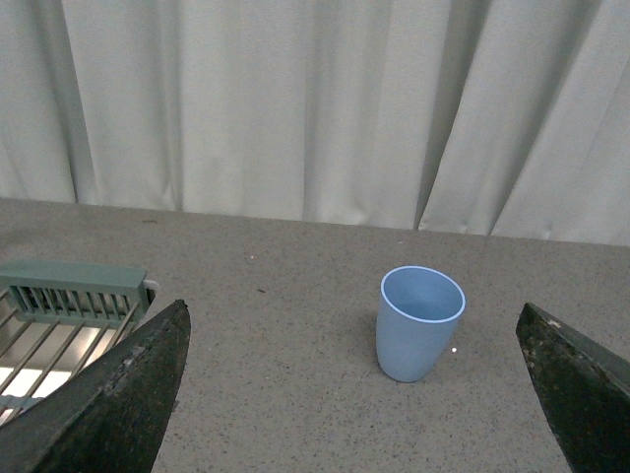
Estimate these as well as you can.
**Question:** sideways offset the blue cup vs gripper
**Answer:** Right by 10.7 centimetres.

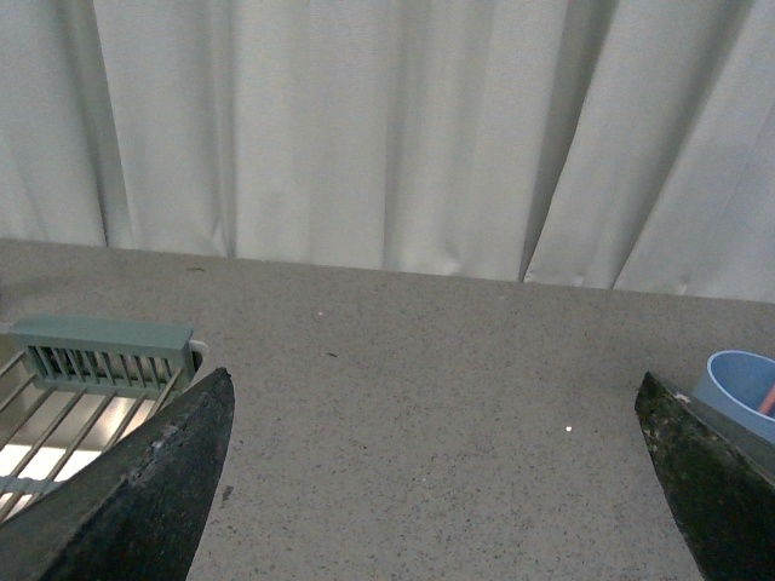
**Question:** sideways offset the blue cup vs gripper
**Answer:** Right by 29.4 centimetres.

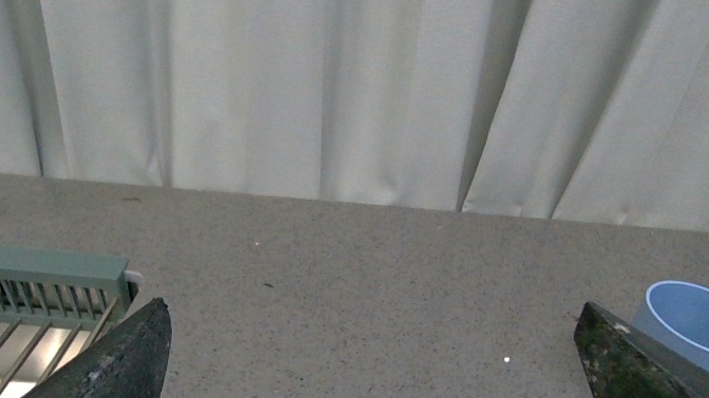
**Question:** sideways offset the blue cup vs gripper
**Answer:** Right by 28.6 centimetres.

